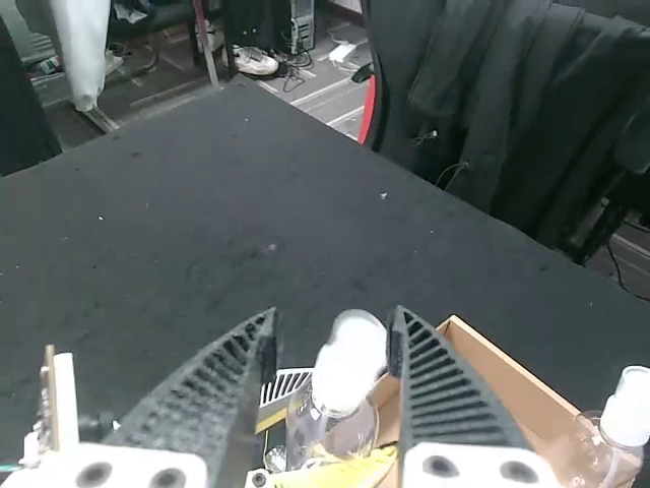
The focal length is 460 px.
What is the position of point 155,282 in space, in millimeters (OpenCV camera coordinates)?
(-157, 42, 447)

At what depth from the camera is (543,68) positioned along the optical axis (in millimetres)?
500

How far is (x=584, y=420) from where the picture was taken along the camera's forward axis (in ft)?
0.894

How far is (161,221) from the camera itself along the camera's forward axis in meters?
0.499

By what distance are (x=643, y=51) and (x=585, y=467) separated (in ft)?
1.380

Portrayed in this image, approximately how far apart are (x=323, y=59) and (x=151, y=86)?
0.662 meters

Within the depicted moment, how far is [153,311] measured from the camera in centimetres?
42.6

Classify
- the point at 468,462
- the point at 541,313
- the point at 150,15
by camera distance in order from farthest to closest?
1. the point at 150,15
2. the point at 541,313
3. the point at 468,462

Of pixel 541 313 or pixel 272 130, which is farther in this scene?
pixel 272 130

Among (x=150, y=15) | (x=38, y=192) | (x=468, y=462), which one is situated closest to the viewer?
(x=468, y=462)

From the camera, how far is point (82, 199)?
52.3 cm

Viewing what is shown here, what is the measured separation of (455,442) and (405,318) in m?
0.039

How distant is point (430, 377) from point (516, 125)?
537mm

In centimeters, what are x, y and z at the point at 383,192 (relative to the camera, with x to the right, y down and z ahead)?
(7.4, -5.2, 52.1)

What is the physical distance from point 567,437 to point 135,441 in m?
0.294

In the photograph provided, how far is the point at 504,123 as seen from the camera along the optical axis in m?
0.546

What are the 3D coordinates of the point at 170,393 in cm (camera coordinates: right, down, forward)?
(-2.9, 3.1, 9.1)

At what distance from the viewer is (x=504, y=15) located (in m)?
0.486

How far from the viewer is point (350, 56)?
6.068 ft

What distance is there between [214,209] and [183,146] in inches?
4.91

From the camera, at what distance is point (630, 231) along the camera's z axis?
1196mm

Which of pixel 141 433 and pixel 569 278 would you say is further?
pixel 569 278

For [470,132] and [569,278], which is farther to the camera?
[470,132]
